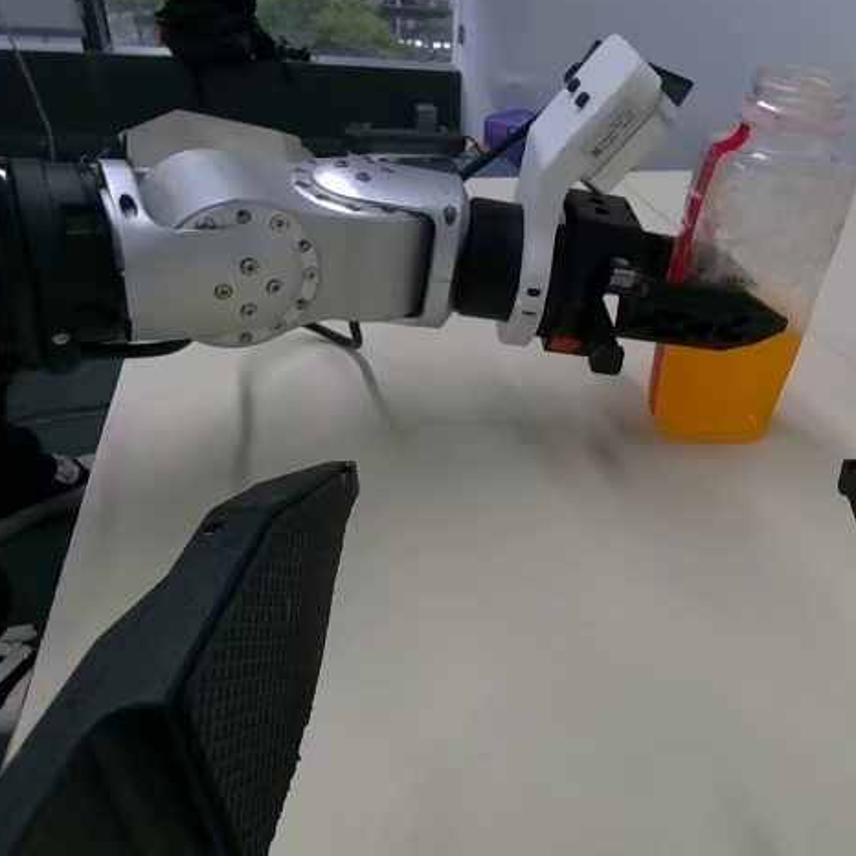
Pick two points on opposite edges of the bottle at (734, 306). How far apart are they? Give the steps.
Actual size ≈ 15.9 cm
Opposite edges: (690, 439), (813, 70)
Apparent size = sqrt((813 - 690)^2 + (439 - 70)^2) = 389 px
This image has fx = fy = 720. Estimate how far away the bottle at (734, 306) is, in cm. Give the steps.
Depth = focal length * actual size / apparent size = 720 * 15.9 / 389 = 29.4 cm
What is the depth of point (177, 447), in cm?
30.1
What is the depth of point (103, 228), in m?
0.23
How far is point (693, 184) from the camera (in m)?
0.28
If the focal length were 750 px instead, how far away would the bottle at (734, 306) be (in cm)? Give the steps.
Depth = focal length * actual size / apparent size = 750 * 15.9 / 389 = 30.7 cm
